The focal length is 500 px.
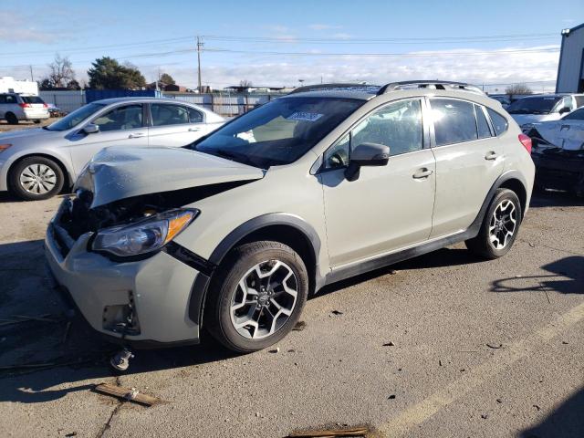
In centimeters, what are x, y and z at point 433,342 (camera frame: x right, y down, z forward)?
(101, 88, 355)

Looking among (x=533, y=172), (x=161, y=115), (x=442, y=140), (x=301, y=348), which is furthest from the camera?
(x=161, y=115)

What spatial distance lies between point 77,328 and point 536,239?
516cm

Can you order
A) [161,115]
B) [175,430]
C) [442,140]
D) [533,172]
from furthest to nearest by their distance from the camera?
[161,115] → [533,172] → [442,140] → [175,430]

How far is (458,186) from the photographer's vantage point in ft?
14.7

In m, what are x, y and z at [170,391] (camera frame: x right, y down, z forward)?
(-0.72, 1.02, 2.95)

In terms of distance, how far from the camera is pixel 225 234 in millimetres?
3031

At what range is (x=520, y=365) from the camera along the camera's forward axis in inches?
128

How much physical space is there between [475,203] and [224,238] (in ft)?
9.00

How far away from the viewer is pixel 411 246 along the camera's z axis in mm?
4289

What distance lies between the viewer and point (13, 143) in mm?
7445

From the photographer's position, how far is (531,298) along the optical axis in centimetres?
429

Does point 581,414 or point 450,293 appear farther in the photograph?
point 450,293

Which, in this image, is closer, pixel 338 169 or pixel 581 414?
pixel 581 414

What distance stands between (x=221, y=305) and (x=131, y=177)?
3.21 ft

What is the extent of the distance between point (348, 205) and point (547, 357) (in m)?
1.69

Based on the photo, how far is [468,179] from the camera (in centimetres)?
455

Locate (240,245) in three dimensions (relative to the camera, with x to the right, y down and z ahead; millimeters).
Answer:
(-328, 166, 3172)

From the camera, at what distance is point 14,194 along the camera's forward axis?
7641mm

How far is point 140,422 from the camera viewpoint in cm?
267

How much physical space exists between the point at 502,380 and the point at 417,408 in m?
0.67

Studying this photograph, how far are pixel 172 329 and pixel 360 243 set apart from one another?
1.59m
